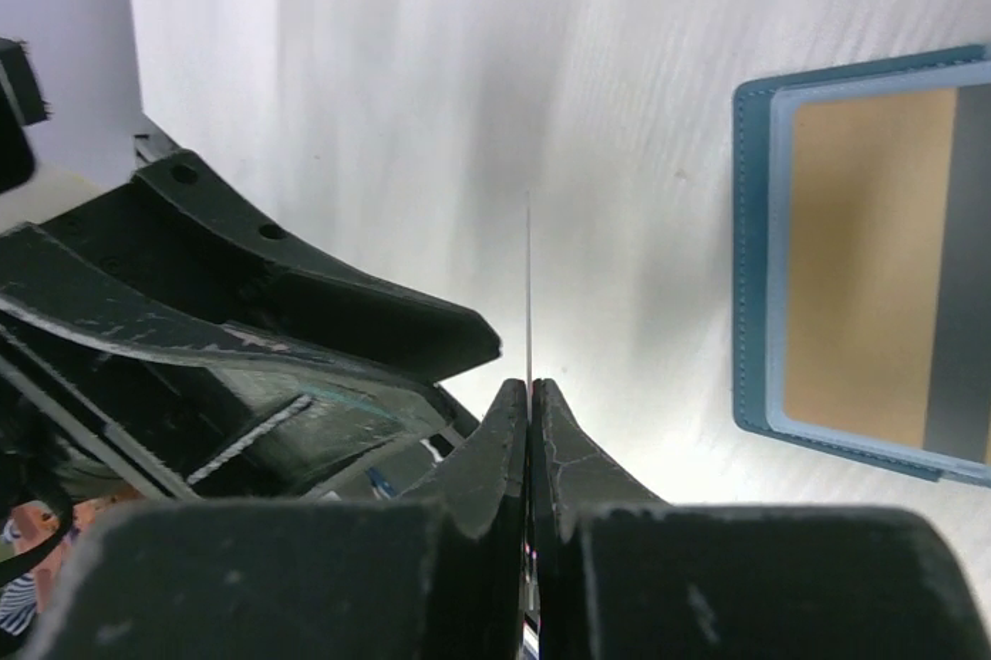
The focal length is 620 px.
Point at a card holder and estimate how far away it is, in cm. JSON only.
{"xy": [939, 189], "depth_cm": 13.9}
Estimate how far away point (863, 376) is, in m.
0.16
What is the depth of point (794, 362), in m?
0.17
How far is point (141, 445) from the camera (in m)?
0.16
